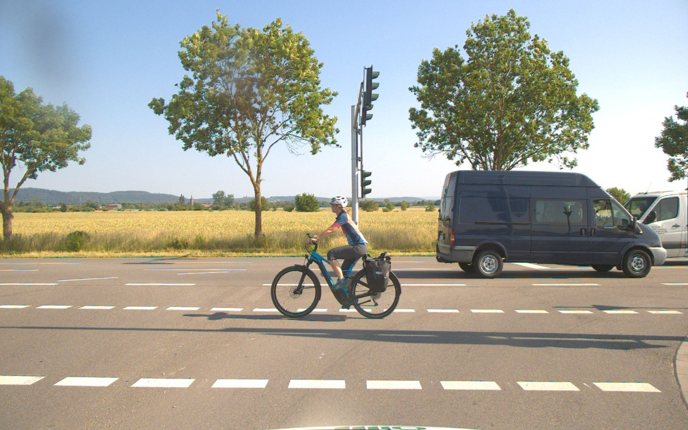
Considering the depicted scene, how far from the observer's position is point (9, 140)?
36257mm

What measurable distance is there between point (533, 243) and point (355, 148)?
474 inches

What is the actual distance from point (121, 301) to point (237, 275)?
4.98m

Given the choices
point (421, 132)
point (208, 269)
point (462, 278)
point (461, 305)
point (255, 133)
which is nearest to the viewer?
point (461, 305)

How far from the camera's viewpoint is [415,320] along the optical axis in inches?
327

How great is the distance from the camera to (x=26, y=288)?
11833mm

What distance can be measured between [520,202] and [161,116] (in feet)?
74.0

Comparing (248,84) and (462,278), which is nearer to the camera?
(462,278)

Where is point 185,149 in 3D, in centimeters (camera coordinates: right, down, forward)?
(-982, -350, 3452)

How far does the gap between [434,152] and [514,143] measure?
5.03m

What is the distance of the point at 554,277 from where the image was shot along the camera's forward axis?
46.4 feet

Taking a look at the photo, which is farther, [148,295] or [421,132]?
[421,132]

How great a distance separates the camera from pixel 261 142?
34.4 m

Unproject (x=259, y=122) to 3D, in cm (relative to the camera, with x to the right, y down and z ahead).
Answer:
(-523, -490, 3354)

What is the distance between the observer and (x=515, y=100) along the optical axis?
34468 millimetres

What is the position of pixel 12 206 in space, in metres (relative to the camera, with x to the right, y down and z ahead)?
(-19.46, -0.30, 33.37)

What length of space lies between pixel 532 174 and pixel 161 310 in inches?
376

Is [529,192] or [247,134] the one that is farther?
[247,134]

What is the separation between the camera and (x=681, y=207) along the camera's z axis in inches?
707

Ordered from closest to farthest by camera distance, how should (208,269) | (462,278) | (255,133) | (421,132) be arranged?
(462,278) < (208,269) < (255,133) < (421,132)

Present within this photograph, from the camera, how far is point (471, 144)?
111ft

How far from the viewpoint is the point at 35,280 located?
44.6ft

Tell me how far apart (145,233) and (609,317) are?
35.2 m
